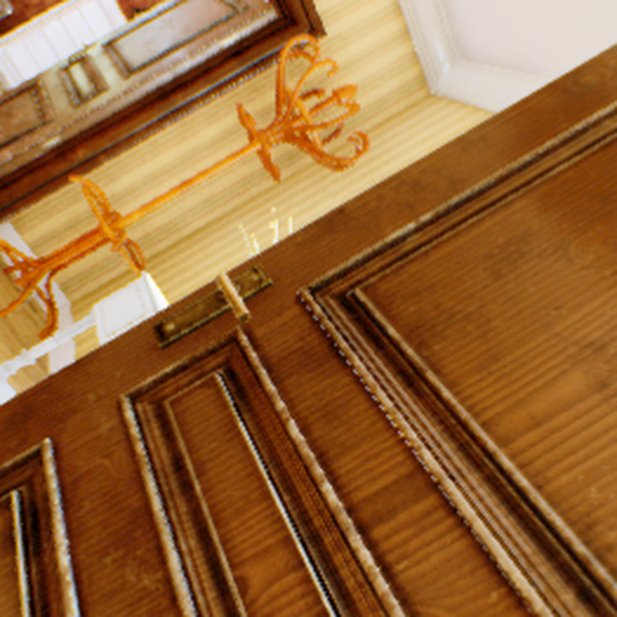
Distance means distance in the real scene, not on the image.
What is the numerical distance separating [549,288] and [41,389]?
94cm

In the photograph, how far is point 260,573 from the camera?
0.92 m

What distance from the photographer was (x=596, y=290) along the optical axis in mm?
1059

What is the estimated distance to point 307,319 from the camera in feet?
4.21

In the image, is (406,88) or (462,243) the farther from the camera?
(406,88)

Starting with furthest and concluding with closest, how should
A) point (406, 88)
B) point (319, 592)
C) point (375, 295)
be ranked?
point (406, 88) → point (375, 295) → point (319, 592)

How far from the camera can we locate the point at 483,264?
1.20m

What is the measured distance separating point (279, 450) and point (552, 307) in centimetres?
44

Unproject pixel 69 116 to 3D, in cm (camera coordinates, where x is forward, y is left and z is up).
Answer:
(491, 148, 116)

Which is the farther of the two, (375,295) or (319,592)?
(375,295)

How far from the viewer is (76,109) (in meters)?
4.96

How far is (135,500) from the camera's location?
1.11 metres

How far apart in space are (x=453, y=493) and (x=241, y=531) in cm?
29

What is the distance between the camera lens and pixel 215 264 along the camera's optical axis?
14.8 ft

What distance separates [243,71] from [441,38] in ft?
4.31

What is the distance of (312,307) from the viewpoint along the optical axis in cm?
128

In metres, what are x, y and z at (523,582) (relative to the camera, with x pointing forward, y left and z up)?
(0.77, -0.23, -0.30)

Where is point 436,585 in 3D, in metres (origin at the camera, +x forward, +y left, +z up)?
(0.82, -0.15, -0.32)

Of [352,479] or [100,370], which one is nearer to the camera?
[352,479]

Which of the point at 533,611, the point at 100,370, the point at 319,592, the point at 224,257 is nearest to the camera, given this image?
the point at 533,611

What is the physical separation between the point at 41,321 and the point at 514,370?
13.9ft

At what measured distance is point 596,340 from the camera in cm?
99

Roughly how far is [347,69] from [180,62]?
1.06 meters
